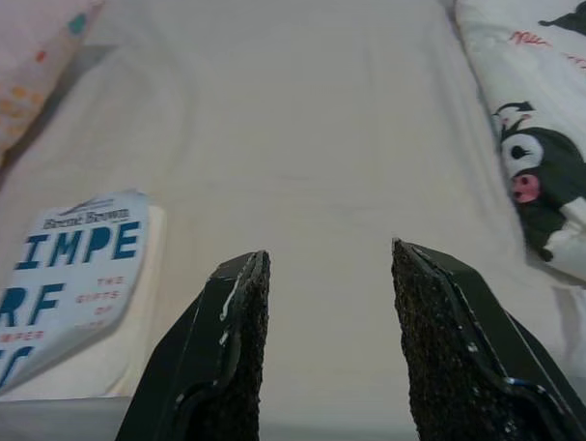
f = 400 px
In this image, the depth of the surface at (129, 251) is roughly 379 millimeters.
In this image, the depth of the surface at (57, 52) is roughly 481 millimeters.
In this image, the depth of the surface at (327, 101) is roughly 585 millimeters.
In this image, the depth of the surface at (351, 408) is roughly 347 millimeters.
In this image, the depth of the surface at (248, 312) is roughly 81 millimeters.
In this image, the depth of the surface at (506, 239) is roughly 454 millimeters.
